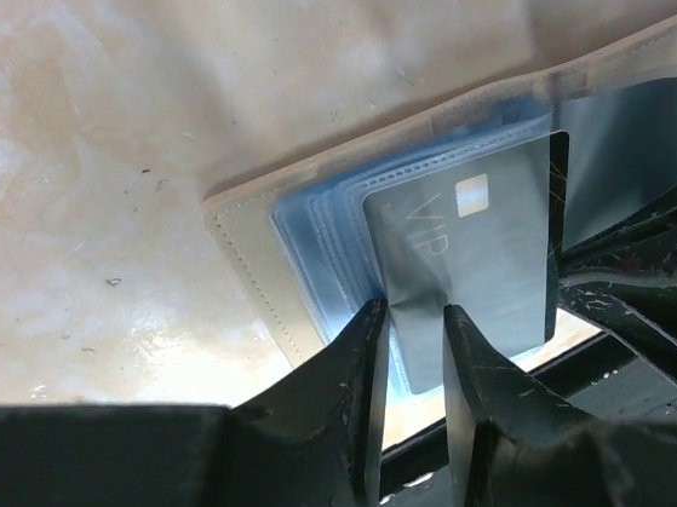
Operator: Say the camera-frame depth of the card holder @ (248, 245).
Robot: 0.137 meters
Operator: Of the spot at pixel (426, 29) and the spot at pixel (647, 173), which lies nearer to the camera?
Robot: the spot at pixel (426, 29)
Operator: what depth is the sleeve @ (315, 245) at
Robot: 0.137 meters
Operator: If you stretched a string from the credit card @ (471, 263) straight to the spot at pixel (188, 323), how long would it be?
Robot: 0.079 meters
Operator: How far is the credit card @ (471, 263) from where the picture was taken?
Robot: 0.143 meters
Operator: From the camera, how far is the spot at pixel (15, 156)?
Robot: 0.109 meters
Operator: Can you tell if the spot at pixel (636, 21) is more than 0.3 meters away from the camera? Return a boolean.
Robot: false
